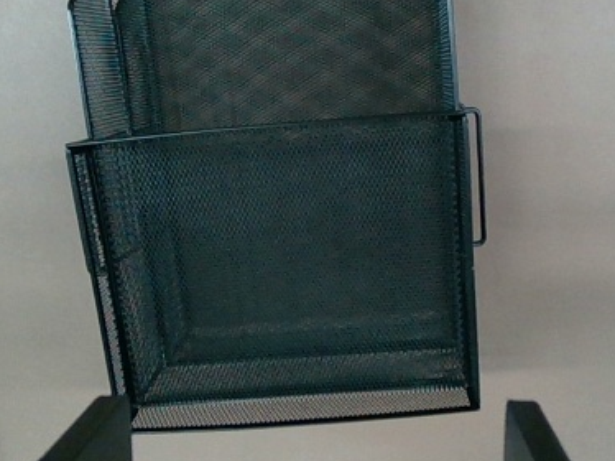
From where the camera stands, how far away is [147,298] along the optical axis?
505mm

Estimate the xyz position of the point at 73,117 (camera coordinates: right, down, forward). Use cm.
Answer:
(-19.9, -9.7, 55.6)

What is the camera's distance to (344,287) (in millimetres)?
562

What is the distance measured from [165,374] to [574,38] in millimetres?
425

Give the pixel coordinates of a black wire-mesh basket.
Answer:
(280, 183)

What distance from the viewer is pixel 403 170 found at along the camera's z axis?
20.90 inches

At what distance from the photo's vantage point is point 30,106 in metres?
0.557

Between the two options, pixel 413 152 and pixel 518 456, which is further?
pixel 413 152

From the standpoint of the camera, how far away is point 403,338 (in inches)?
21.91

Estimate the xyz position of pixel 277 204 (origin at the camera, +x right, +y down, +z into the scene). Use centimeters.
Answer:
(-2.5, -2.2, 54.9)

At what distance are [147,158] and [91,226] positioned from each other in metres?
0.097

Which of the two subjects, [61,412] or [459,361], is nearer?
[459,361]

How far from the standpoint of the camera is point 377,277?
0.556 meters

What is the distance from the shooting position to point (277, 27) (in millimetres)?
517

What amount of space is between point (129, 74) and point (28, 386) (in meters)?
0.316

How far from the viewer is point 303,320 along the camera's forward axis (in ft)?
1.880

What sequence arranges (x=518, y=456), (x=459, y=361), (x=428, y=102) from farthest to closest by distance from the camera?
1. (x=428, y=102)
2. (x=459, y=361)
3. (x=518, y=456)

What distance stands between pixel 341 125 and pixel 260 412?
0.204 metres
